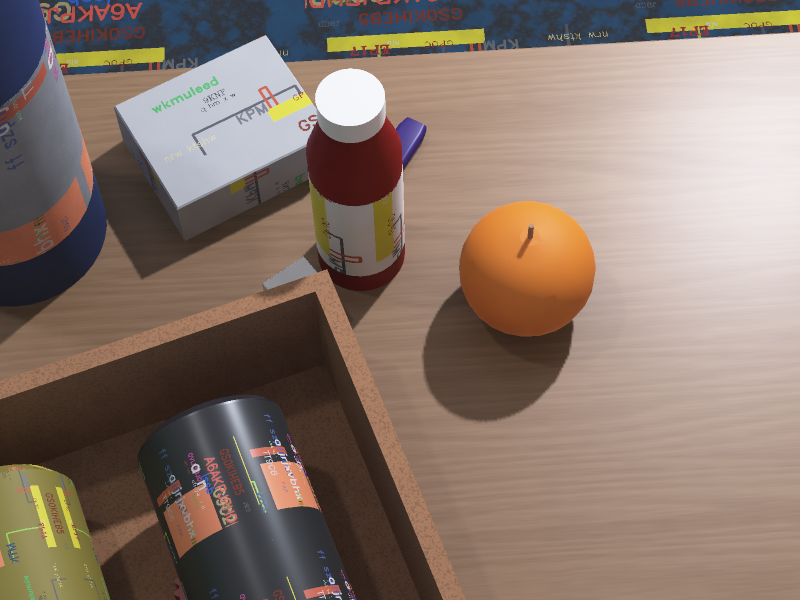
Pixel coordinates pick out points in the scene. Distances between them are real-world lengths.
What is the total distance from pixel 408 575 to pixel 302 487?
8.0 centimetres

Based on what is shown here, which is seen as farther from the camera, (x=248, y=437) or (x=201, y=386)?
(x=201, y=386)

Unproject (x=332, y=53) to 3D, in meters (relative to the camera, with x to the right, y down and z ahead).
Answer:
(-0.070, -0.255, 1.776)

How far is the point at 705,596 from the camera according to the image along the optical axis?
0.765m

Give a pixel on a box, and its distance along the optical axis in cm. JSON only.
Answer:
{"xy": [221, 136], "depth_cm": 85.0}

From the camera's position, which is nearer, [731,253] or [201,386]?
[201,386]

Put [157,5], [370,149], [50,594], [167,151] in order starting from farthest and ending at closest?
[157,5] > [167,151] > [370,149] > [50,594]

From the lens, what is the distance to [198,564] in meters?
0.700

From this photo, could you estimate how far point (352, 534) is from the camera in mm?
779

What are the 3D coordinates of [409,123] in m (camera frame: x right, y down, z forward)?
(0.005, -0.091, 0.880)

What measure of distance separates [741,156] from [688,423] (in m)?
0.154

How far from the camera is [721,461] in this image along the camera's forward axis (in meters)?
0.796

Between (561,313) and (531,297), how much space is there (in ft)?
0.062

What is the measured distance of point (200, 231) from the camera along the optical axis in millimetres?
857

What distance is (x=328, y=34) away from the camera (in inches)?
70.38

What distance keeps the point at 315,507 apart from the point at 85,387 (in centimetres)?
11.8

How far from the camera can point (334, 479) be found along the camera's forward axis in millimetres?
792

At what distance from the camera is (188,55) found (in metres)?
1.778
